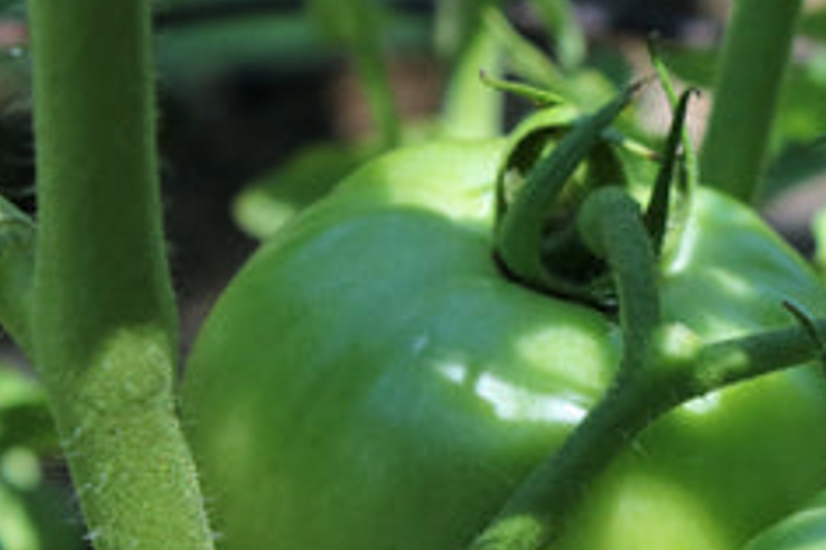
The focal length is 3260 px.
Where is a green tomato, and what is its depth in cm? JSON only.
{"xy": [442, 439], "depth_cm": 35.0}
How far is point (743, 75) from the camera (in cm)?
42.1
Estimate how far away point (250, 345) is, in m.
0.36
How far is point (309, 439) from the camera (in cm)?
35.4
